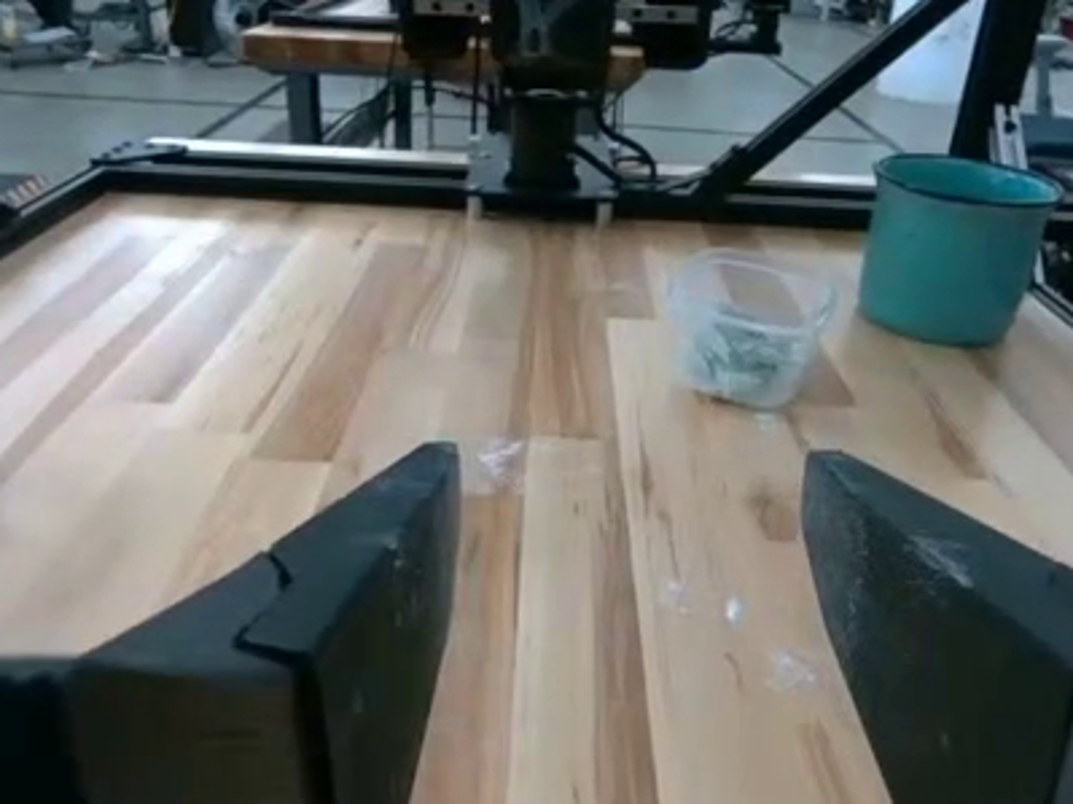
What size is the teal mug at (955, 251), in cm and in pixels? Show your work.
True size ~ 9.5 cm
Endpoints: (870, 239), (1032, 262)
Size in the image = sqrt((1032 - 870)**2 + (262 - 239)**2) = 164 px
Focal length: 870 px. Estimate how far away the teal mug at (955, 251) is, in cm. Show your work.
Distance from the camera = focal length * true size / size in the image = 870 * 9.5 / 164 = 50.4 cm
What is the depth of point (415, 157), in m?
0.79
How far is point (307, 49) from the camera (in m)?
1.60
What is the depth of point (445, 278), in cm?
59.6
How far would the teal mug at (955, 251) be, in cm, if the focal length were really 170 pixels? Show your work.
Distance from the camera = focal length * true size / size in the image = 170 * 9.5 / 164 = 9.8 cm
